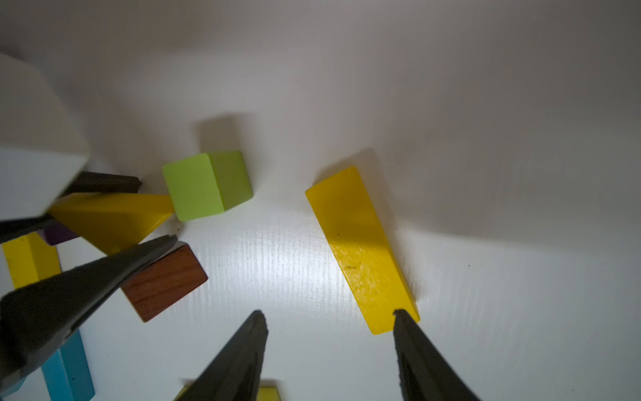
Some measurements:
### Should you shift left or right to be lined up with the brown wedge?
Left.

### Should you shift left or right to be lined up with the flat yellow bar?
Right.

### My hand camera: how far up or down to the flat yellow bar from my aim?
Up: 0.8 cm.

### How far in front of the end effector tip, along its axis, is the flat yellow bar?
3.6 cm.

